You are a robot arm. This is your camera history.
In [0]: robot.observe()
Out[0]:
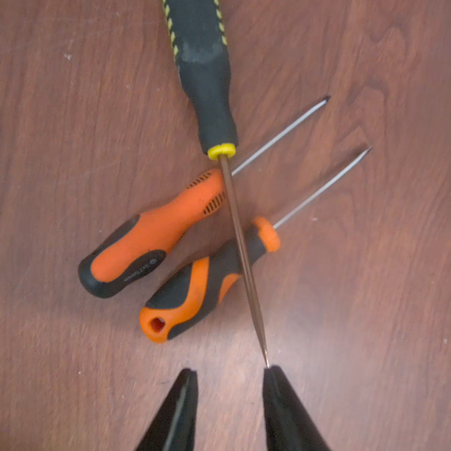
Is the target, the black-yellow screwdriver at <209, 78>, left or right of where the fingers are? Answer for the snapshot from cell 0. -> left
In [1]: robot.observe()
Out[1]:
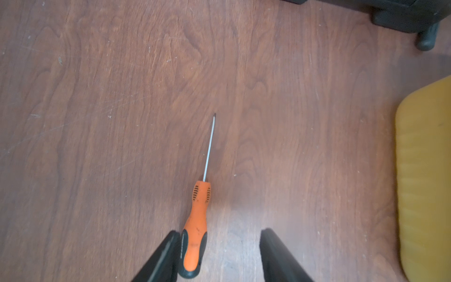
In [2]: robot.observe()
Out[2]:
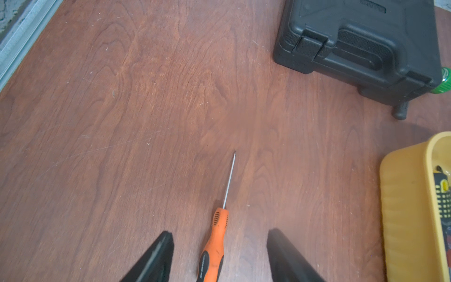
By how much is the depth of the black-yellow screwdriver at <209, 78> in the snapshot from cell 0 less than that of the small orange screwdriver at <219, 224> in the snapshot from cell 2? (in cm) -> 7.2 centimetres
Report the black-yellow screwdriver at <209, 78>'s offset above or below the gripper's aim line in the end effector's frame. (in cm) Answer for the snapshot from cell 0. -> up by 9.4 centimetres
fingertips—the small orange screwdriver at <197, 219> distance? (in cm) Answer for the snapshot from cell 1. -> 6.5 centimetres
